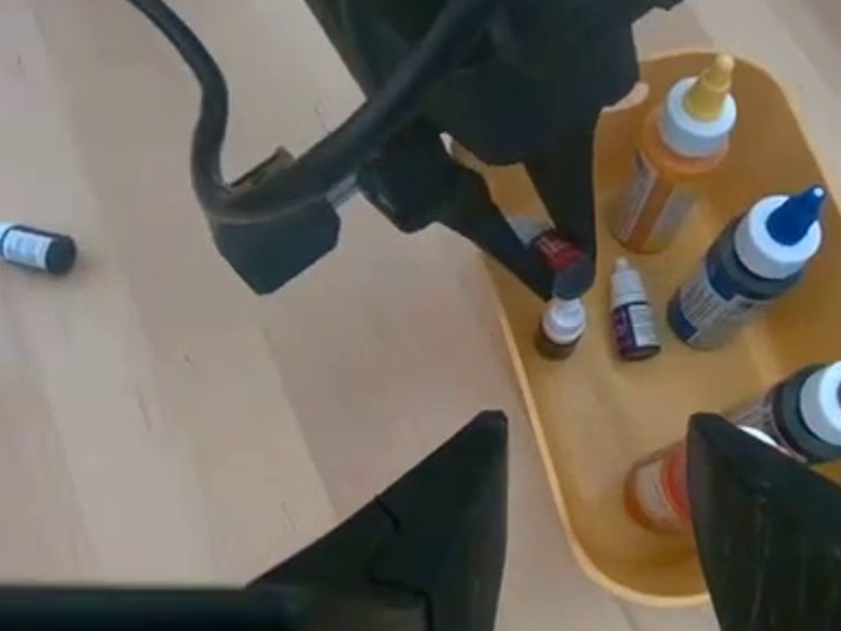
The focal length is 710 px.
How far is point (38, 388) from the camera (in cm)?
31.0
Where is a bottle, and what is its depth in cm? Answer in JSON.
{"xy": [761, 250], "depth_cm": 25.3}
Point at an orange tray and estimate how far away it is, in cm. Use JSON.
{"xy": [609, 408], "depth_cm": 32.5}
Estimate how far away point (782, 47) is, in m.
0.400
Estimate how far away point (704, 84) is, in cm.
25.3
